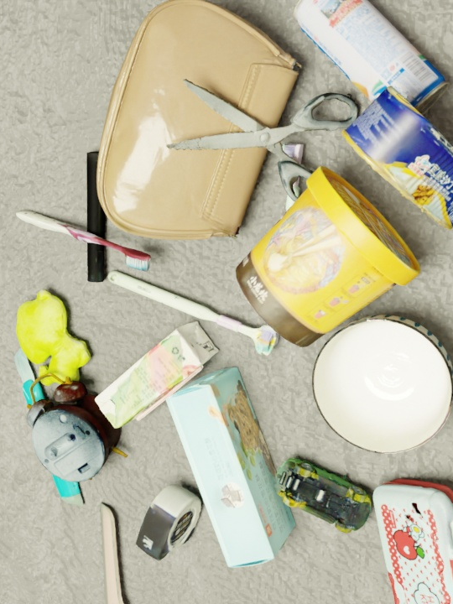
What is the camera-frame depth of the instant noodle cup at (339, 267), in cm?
64.4
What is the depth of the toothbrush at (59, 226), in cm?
77.4
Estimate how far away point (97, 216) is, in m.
0.77
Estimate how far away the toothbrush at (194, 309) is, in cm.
74.9
